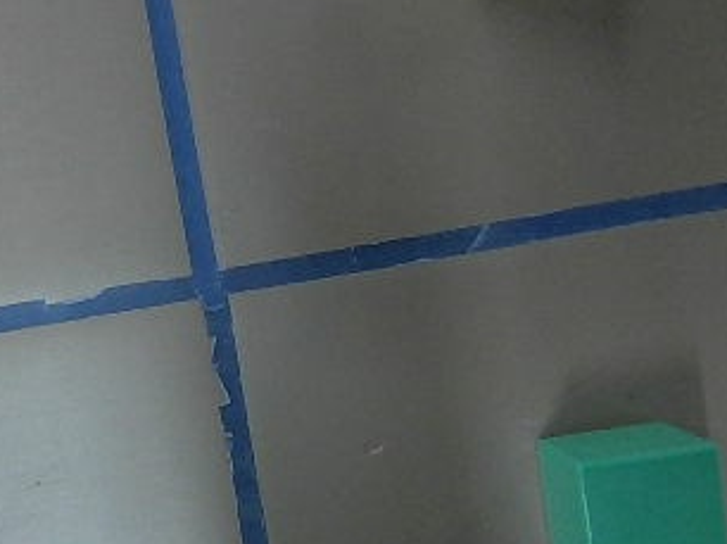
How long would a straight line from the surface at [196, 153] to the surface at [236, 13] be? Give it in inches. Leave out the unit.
2.1
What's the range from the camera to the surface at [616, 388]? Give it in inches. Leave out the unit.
17.0
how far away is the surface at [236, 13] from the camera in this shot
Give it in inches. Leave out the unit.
16.1
